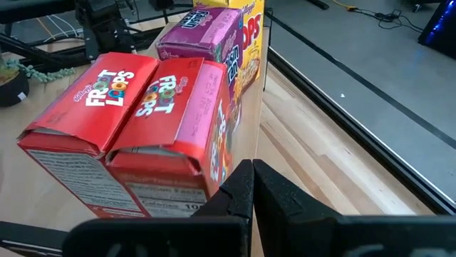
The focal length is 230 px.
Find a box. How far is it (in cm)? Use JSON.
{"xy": [67, 138], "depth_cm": 9.8}
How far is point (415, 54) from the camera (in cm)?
219.0
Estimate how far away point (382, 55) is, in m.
2.201
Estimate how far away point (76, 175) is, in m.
0.113
